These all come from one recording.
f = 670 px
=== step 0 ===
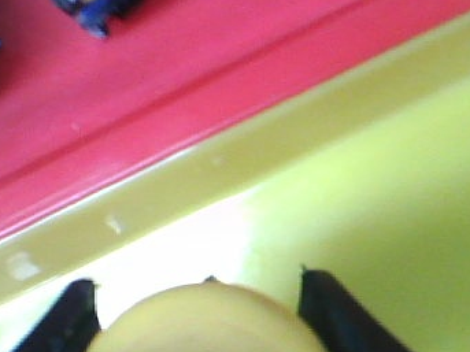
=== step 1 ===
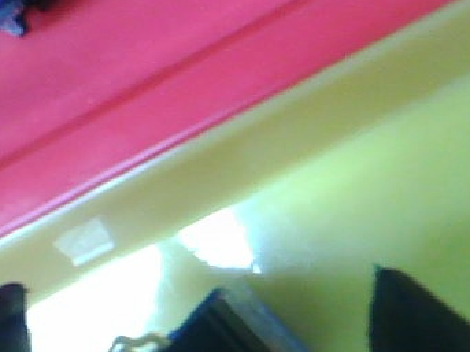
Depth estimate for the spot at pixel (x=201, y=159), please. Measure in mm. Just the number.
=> 143
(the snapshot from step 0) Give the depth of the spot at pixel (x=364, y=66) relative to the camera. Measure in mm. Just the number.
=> 176
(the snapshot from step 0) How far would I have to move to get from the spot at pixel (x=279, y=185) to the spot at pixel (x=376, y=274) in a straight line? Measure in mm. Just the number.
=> 38
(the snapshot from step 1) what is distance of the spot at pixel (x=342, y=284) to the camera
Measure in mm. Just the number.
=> 161
